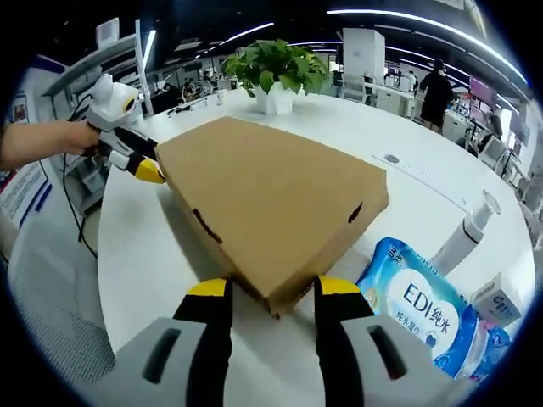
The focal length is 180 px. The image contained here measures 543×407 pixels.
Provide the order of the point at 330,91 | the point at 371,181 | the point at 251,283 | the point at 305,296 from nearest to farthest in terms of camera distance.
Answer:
the point at 251,283
the point at 371,181
the point at 305,296
the point at 330,91

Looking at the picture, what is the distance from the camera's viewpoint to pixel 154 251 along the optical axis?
200 millimetres

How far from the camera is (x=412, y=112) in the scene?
1.855 metres

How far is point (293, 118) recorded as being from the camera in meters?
0.565

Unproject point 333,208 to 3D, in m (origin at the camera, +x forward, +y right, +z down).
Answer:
(0.112, 0.040, 0.005)

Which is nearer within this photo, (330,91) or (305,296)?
(305,296)

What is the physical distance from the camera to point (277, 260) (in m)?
0.090

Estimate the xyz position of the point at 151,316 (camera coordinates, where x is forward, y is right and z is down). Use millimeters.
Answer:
(132, -134, 129)

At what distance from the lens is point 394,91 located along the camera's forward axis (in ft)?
6.703

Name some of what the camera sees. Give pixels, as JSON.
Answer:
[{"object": "blue tissue pack", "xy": [424, 309]}]

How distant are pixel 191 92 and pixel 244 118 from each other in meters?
5.671

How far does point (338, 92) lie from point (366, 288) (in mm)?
4765

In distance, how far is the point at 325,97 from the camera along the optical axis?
2.902ft

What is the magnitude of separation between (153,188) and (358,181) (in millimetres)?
368

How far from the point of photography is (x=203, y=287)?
0.293 ft

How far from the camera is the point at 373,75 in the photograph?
3397 mm

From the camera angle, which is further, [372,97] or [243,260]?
[372,97]

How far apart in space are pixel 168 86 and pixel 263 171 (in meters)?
6.546
